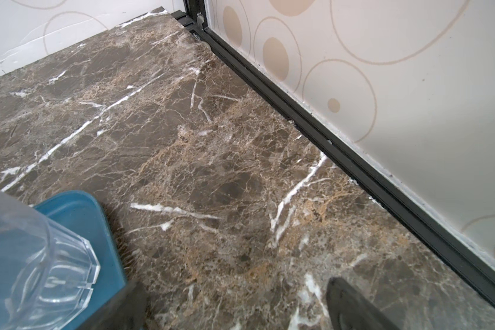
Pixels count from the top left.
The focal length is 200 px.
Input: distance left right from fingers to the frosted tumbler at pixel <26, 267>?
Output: Left: 10.8cm
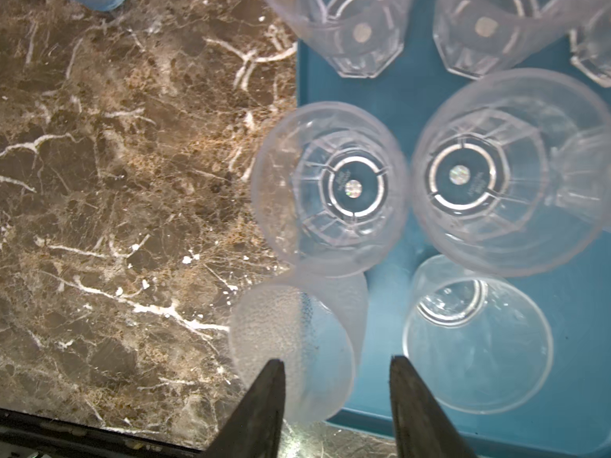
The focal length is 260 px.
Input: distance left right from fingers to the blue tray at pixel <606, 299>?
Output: Right: 20.0cm
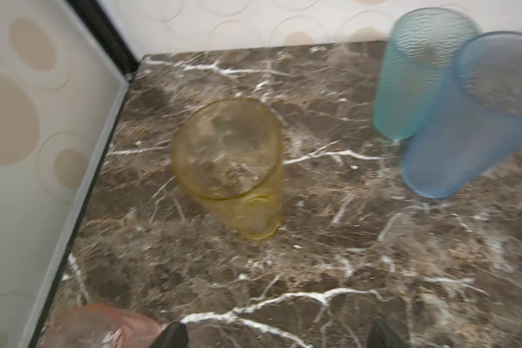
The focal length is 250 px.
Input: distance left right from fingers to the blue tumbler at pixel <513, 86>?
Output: Right: 20.1cm
